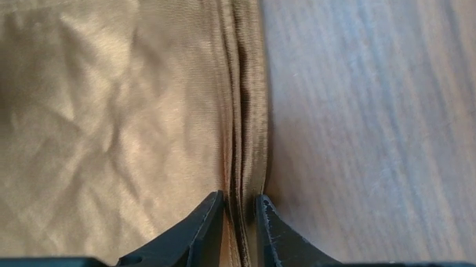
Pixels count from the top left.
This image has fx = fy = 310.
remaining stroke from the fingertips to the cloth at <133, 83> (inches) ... 1.8
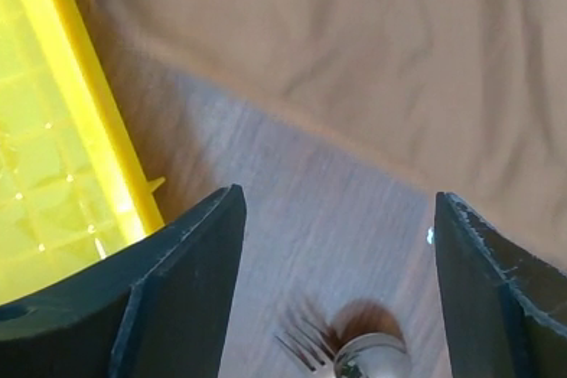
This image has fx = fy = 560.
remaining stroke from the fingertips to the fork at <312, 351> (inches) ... 0.9
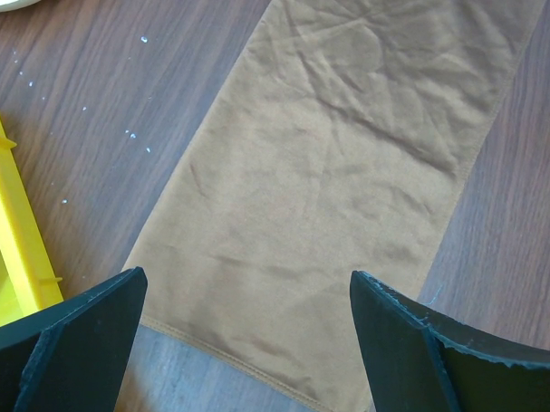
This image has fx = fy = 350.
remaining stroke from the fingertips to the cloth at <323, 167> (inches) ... 6.6
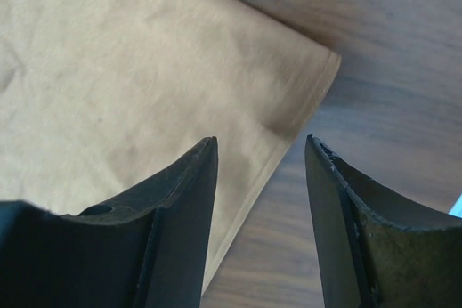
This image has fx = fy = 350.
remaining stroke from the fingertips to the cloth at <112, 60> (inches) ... 2.1
